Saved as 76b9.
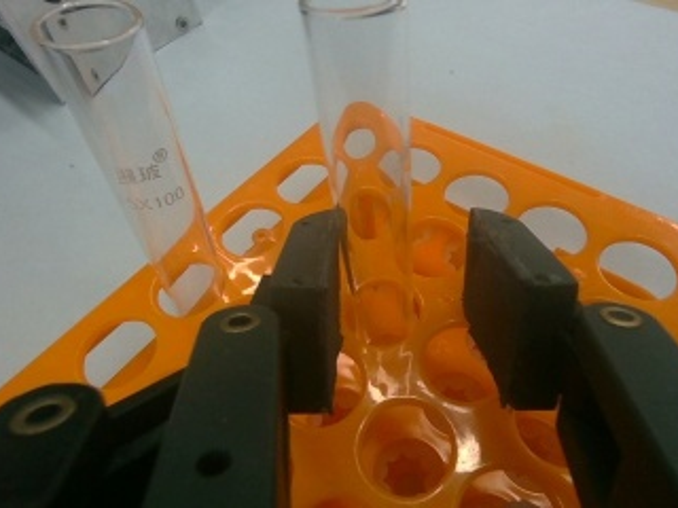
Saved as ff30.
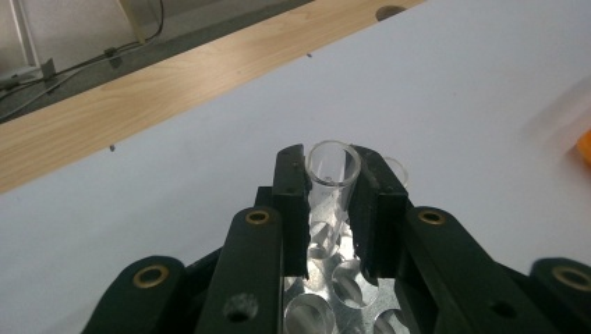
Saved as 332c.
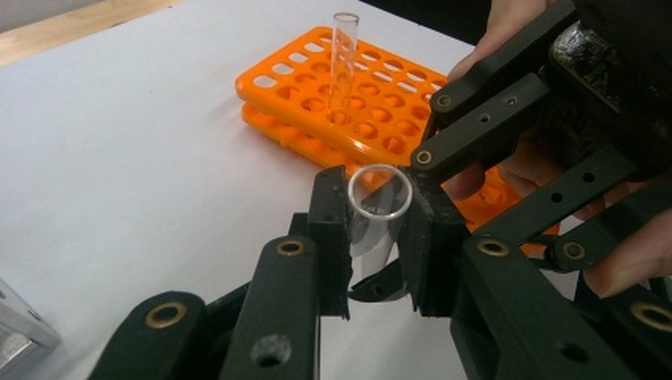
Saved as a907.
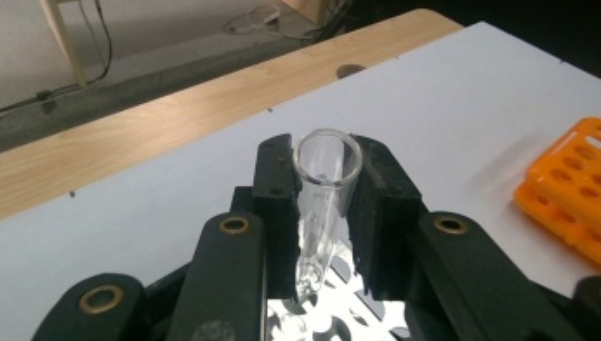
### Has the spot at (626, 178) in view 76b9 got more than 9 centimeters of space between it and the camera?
Yes

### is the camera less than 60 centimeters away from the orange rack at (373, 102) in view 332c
Yes

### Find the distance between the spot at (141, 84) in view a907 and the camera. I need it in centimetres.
Relative to the camera, the spot at (141, 84) in view a907 sits at a depth of 149.1 centimeters.

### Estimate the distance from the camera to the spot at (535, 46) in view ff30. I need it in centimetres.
The camera sees the spot at (535, 46) in view ff30 at a depth of 31.7 centimeters.

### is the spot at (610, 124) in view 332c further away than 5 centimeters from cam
Yes

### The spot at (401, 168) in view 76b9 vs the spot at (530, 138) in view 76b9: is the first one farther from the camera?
No

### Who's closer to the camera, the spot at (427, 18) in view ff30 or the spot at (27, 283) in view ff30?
In the depth comparison of the spot at (427, 18) in view ff30 and the spot at (27, 283) in view ff30, the closer one is the spot at (27, 283) in view ff30.

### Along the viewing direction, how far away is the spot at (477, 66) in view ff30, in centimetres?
The picture puts the spot at (477, 66) in view ff30 at a depth of 30.2 centimeters.

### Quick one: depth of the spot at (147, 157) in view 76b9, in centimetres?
The distance between the lens and the spot at (147, 157) in view 76b9 is 8.1 centimeters.

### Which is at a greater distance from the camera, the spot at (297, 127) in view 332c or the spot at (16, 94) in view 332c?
Between the spot at (297, 127) in view 332c and the spot at (16, 94) in view 332c, the more distant from the lens is the spot at (16, 94) in view 332c.

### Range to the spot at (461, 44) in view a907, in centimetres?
The spot at (461, 44) in view a907 lies at roughly 52.7 centimeters from the camera.

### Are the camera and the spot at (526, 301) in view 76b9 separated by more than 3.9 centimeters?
Yes

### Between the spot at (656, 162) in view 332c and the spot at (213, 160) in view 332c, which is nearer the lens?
Looking at the spot at (213, 160) in view 332c and the spot at (656, 162) in view 332c, what sits nearer the lens is the spot at (656, 162) in view 332c.

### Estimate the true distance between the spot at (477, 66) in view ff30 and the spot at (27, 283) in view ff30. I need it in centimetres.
The distance from the spot at (477, 66) in view ff30 to the spot at (27, 283) in view ff30 is 41.1 centimeters.

